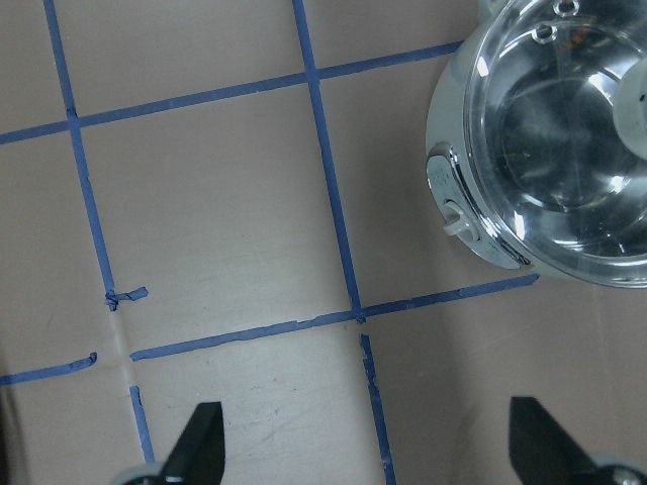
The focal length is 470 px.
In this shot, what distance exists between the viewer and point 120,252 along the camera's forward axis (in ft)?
1.524

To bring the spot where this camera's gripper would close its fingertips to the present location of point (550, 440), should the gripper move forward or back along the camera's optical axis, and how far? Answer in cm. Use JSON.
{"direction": "back", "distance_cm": 4.1}

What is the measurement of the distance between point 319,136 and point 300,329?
0.630 ft

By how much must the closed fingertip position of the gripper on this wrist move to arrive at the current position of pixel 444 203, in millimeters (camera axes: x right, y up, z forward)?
(83, 90, 222)

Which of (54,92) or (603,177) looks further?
(54,92)

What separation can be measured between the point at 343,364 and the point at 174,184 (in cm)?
24.5

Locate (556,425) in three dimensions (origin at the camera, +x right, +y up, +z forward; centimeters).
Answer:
(6.2, -5.0, 12.6)

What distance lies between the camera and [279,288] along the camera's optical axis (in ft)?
1.528

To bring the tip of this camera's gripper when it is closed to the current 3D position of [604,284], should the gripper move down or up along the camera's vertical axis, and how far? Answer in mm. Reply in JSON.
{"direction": "up", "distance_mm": 29}

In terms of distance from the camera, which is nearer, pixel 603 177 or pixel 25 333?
pixel 603 177

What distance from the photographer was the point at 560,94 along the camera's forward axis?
0.402 metres

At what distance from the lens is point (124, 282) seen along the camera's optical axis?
1.530 feet

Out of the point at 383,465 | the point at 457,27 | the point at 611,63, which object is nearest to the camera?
the point at 611,63

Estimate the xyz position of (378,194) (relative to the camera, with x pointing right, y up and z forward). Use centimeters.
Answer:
(5.0, 4.6, 45.9)

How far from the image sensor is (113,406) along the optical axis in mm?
475

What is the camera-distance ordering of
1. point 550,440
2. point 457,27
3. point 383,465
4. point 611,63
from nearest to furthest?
point 550,440 → point 611,63 → point 457,27 → point 383,465

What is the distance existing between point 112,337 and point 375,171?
0.311m

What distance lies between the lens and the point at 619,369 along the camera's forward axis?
468 mm

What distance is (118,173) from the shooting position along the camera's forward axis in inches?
18.08

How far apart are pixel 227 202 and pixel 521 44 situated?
0.288 metres

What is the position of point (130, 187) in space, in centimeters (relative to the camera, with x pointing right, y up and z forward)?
(-19.4, 5.3, 46.0)

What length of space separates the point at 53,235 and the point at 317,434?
33.2 centimetres

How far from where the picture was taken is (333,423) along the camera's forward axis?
474 mm

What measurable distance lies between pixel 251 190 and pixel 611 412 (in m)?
0.426

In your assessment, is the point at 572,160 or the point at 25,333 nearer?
the point at 572,160

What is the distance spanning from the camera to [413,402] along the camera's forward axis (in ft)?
1.549

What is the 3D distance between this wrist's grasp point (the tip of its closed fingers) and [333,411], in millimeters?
333
